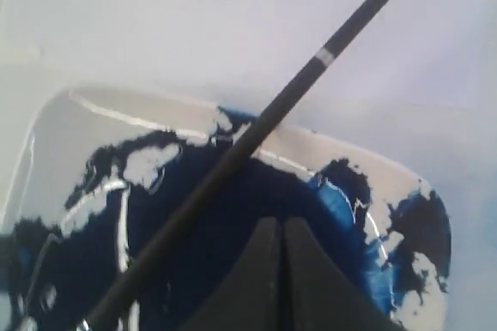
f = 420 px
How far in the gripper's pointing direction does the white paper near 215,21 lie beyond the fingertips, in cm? 17.0 cm
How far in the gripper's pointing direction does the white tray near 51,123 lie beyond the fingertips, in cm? 14.8 cm
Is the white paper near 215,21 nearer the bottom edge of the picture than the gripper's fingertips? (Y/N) N
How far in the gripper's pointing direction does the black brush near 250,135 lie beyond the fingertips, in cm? 11.5 cm
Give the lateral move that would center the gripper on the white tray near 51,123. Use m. 0.135 m to the left
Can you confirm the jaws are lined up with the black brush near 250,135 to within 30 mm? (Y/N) Y
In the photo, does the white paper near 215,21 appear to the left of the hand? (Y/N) Y
